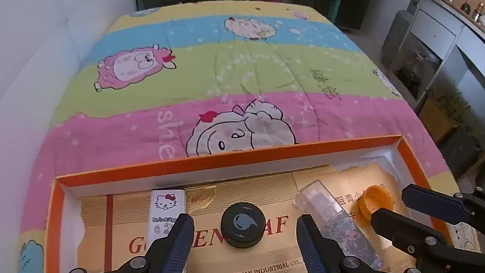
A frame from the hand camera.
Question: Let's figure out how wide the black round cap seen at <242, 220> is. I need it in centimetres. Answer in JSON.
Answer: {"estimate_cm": 2.9}

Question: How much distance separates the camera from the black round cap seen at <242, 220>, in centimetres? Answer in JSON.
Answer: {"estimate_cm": 14.0}

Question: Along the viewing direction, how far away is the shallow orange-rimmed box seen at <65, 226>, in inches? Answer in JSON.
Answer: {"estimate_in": 4.7}

